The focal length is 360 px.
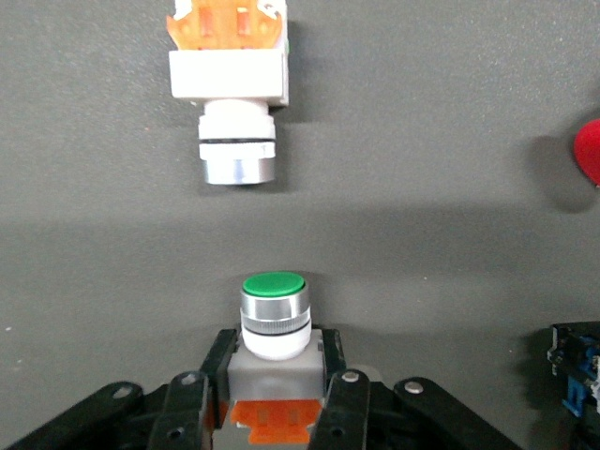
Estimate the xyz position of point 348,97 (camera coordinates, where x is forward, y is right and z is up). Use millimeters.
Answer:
(144, 18, 52)

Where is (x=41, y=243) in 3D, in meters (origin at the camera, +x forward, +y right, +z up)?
(0.162, -0.118, -0.006)

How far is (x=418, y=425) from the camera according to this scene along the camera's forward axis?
0.327 feet

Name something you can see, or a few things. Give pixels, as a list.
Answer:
- orange band (277,421)

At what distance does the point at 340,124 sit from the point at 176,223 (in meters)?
0.08

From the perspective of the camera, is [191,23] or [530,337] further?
[530,337]

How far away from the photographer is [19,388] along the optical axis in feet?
0.59

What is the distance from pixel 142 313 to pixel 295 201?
89mm

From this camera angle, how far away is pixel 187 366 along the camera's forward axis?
0.17 m

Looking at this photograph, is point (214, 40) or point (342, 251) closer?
point (214, 40)

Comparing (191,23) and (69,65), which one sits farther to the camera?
(69,65)

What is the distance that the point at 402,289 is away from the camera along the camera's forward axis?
0.529 feet

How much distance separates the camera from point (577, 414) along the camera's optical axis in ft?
0.49

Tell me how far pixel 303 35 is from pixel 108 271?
0.13 meters

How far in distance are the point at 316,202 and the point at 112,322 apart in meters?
0.11

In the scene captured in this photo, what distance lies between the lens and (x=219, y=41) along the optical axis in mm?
117

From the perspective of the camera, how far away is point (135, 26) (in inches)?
5.56

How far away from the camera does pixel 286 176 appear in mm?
152
